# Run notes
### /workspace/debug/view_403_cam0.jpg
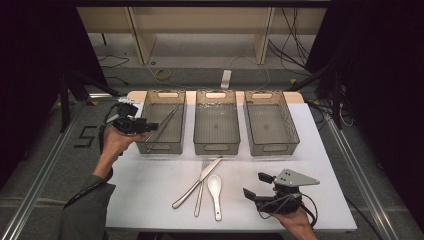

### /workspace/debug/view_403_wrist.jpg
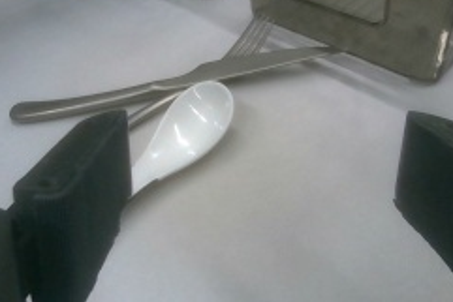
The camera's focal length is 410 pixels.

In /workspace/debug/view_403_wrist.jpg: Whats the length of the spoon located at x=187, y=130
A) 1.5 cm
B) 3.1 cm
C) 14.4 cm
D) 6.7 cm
D

